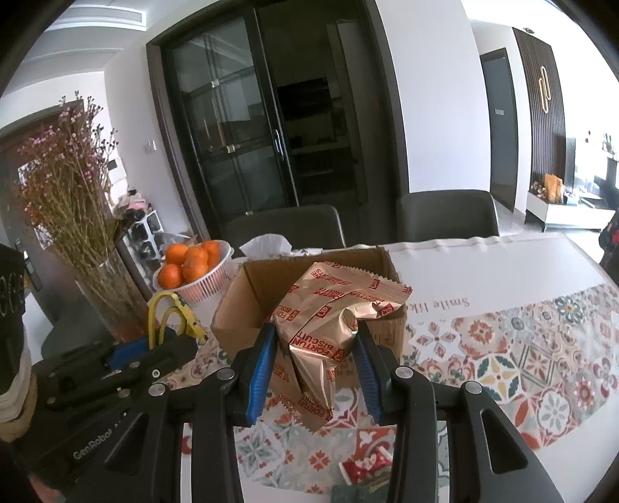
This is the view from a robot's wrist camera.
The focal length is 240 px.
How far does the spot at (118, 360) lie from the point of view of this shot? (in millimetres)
111 millimetres.

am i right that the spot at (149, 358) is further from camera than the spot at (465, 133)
No.

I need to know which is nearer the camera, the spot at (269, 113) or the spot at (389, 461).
The spot at (389, 461).

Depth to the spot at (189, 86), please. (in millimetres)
1150 millimetres.

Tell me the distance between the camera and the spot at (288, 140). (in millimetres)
1405 millimetres.

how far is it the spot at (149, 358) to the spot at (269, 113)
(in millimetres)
1533 millimetres.

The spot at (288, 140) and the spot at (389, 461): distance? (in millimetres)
1623 millimetres.

